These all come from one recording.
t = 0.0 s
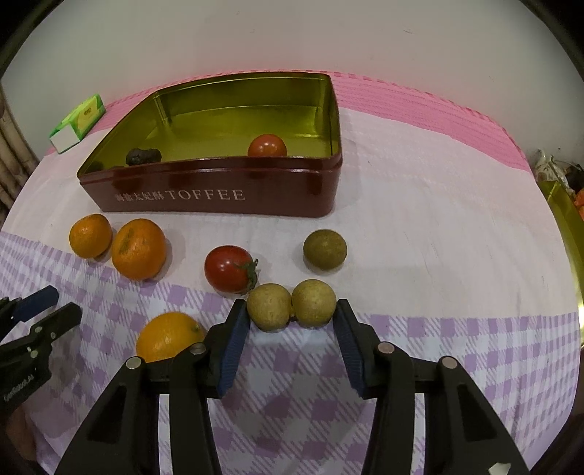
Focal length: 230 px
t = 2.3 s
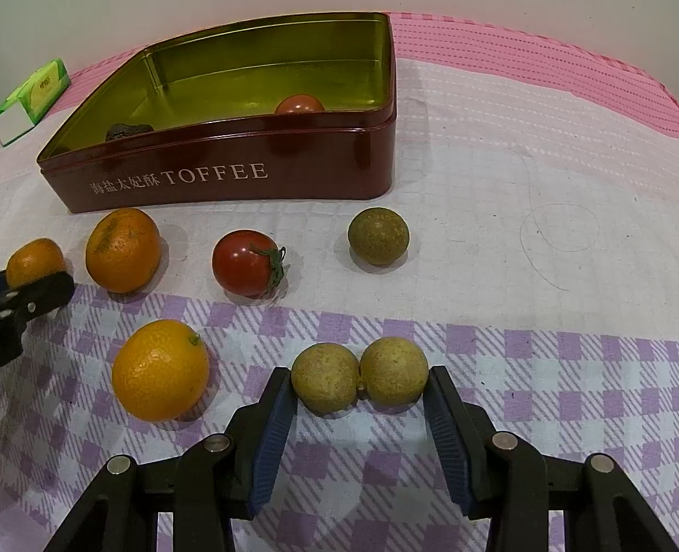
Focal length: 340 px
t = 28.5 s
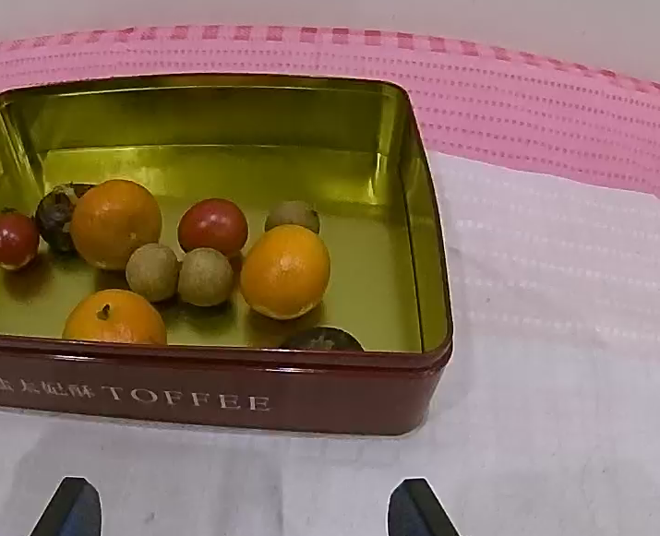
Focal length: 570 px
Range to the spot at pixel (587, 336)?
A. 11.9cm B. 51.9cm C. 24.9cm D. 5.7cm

C. 24.9cm

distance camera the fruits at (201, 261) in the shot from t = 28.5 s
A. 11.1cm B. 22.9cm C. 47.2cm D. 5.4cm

B. 22.9cm

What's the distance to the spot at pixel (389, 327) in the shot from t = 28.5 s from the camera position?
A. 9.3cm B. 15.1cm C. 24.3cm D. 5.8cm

C. 24.3cm

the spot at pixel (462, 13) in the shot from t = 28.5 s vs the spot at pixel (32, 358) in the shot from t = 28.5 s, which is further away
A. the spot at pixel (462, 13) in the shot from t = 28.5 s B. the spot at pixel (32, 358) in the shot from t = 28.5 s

A. the spot at pixel (462, 13) in the shot from t = 28.5 s

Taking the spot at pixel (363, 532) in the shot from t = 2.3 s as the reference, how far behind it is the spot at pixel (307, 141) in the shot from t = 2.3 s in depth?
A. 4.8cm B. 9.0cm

A. 4.8cm

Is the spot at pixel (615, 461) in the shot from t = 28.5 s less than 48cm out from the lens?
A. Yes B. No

A. Yes

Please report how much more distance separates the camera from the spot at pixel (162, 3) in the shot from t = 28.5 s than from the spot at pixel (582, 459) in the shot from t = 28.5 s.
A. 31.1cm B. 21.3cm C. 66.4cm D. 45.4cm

B. 21.3cm

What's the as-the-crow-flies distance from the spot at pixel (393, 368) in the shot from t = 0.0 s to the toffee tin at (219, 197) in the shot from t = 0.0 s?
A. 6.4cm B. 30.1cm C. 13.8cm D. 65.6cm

C. 13.8cm

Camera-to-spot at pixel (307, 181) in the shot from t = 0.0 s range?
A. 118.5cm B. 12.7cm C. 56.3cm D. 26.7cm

B. 12.7cm

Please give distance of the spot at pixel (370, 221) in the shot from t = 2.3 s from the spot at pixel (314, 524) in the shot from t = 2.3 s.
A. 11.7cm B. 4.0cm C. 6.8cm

A. 11.7cm

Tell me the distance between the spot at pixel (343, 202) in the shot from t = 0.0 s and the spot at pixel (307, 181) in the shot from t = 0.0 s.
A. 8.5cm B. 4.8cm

B. 4.8cm

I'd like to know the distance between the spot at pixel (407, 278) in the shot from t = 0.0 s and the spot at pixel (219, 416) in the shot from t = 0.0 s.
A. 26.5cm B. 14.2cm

B. 14.2cm

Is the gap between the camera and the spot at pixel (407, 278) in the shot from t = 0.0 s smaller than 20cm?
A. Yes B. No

A. Yes

